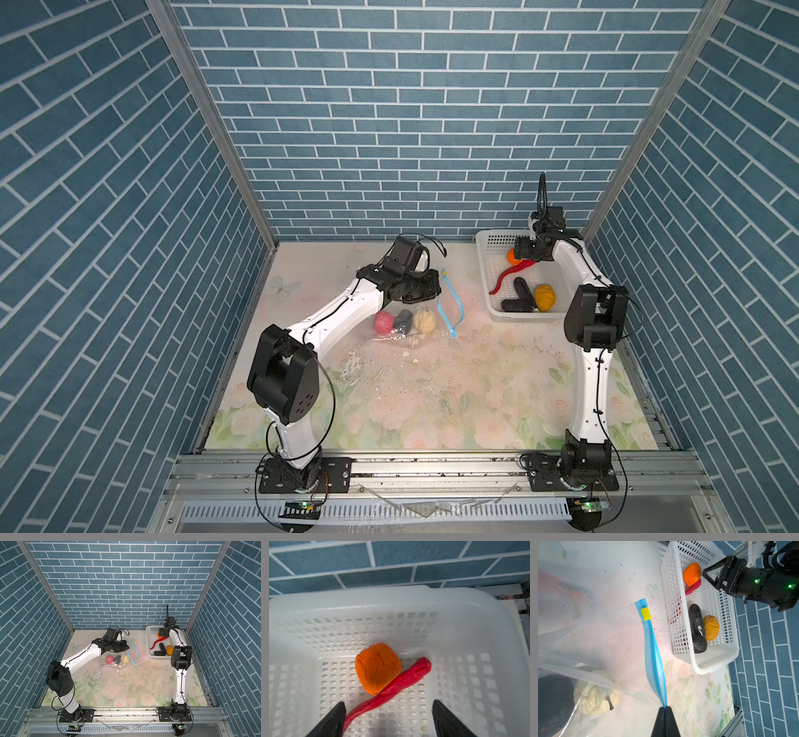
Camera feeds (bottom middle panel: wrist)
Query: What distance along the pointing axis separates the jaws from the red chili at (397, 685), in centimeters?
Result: 5 cm.
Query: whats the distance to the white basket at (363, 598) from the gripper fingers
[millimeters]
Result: 87 mm.
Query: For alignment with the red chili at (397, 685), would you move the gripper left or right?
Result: Right.
